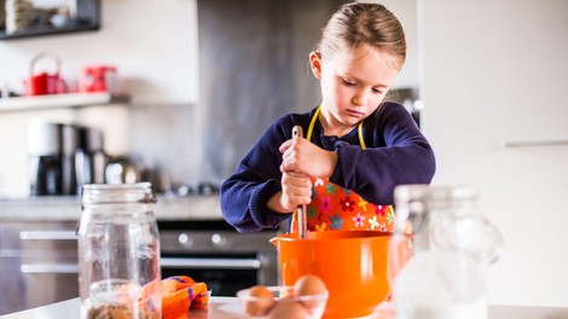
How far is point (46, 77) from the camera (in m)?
3.555
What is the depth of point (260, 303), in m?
0.741
